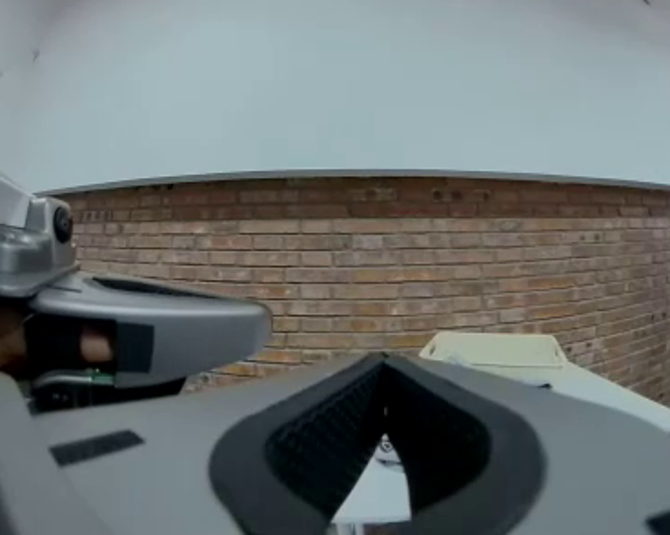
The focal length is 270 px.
Question: From where the camera stands, is pixel (261, 150) or pixel (243, 261) closer?
Answer: Pixel (261, 150).

Question: From where the camera stands, is pixel (179, 248) or pixel (476, 264) closer?
Answer: Pixel (476, 264).

Question: From where the camera stands, is pixel (517, 171) or pixel (164, 221) closer?
Answer: Pixel (517, 171).

Question: At what distance from the camera does pixel (465, 11) appear (cm)?
Answer: 70.4 centimetres.

Question: Distance of pixel (517, 171) relative to pixel (243, 261) (cm)?
Answer: 101.2 centimetres.

Question: Can you measure pixel (465, 11) to pixel (179, 248) (cm)?
Answer: 145.7 centimetres.

